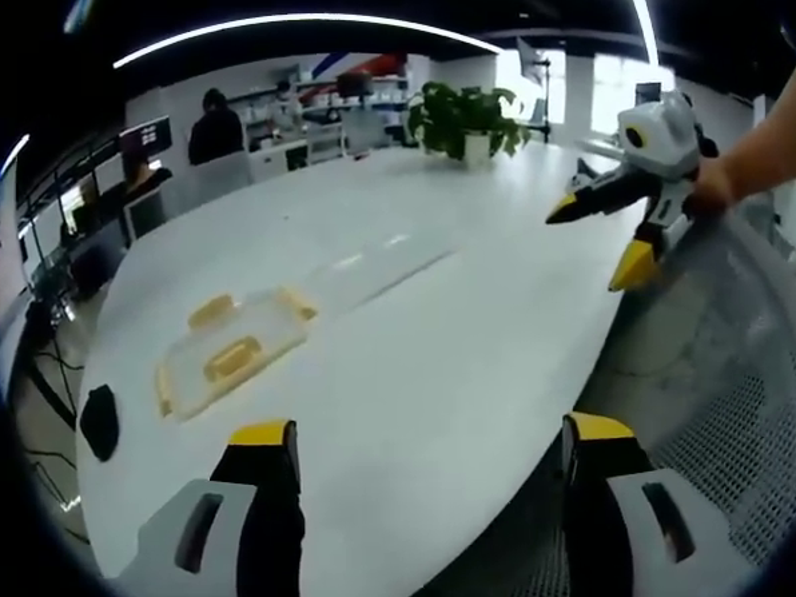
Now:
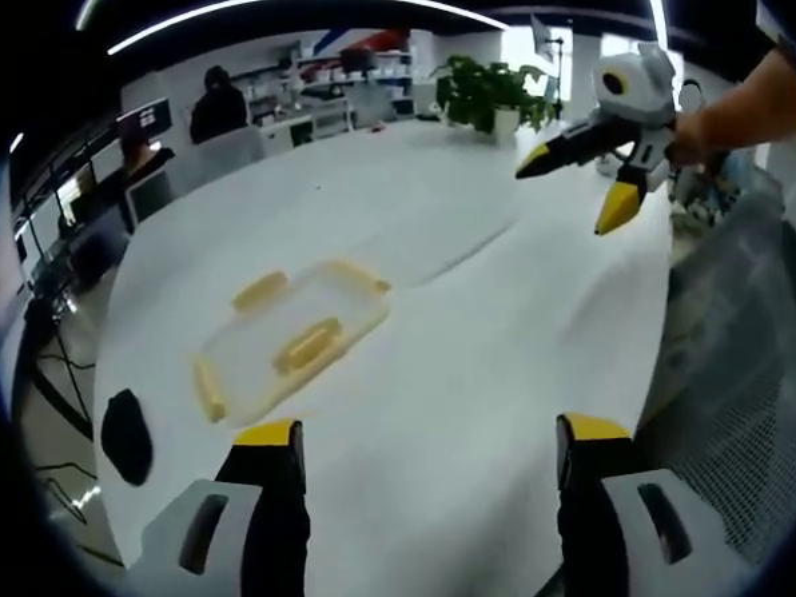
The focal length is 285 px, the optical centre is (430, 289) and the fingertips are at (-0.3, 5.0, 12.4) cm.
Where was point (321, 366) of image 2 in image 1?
[246, 376]
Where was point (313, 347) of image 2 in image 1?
[235, 360]
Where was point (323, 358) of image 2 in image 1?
[247, 370]
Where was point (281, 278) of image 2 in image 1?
[228, 301]
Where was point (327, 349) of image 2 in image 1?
[249, 363]
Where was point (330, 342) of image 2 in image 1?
[250, 357]
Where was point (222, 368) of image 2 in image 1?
[176, 373]
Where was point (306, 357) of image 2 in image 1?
[231, 368]
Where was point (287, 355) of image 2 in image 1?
[213, 365]
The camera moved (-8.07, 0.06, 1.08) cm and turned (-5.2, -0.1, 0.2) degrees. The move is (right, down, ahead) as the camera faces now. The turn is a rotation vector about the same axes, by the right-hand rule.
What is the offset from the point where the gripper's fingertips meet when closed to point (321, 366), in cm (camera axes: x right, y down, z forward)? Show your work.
In image 1: (246, 376)
Lens distortion: too large to triangulate
Depth: about 19.9 cm
Right of the camera: about -8.3 cm
Down from the camera: about 5.8 cm
Offset = (right, down, depth) - fingertips = (-8.3, 5.8, 19.9) - (-0.3, 5.0, 12.4) = (-8.0, 0.8, 7.5) cm
Between the fingers? no
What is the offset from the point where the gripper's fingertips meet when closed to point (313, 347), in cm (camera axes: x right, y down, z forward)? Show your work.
In image 1: (235, 360)
Lens distortion: too large to triangulate
Depth: about 18.8 cm
Right of the camera: about -8.4 cm
Down from the camera: about 4.2 cm
Offset = (right, down, depth) - fingertips = (-8.4, 4.2, 18.8) - (-0.3, 5.0, 12.4) = (-8.1, -0.8, 6.4) cm
Between the fingers? no
